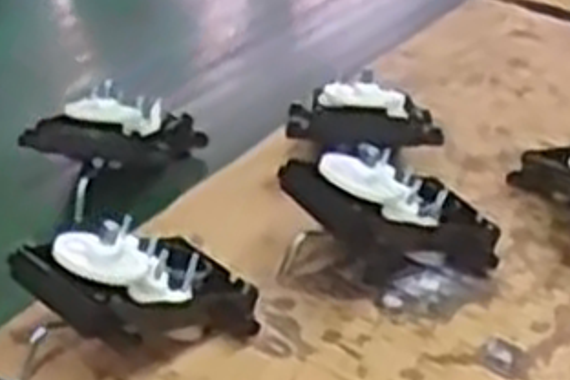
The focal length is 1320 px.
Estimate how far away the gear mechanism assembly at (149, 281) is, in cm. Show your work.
Opposite edges: (21, 286), (242, 278)
Real size ≈ 9.8 cm
Apparent size = √((242 - 21)² + (286 - 278)²) = 221 px
Distance = focal length · real size / apparent size = 1320 · 9.8 / 221 = 58.5 cm
